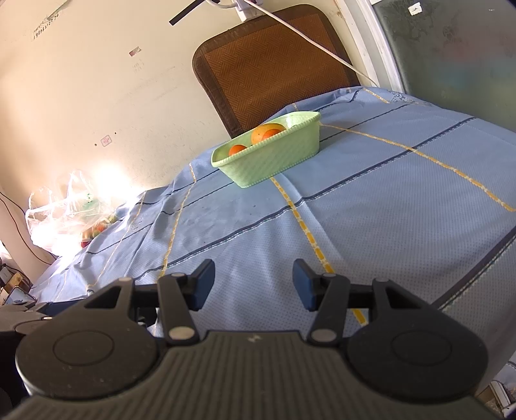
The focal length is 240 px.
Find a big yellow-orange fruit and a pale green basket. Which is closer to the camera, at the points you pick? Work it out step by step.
Big yellow-orange fruit: pixel (262, 131), depth ≈ 36.1 cm
Pale green basket: pixel (264, 159), depth ≈ 31.6 cm
Comparison: 31.6 < 36.1
Answer: pale green basket
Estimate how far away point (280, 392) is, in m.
0.035
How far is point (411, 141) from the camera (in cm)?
23.7
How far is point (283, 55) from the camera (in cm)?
50.3
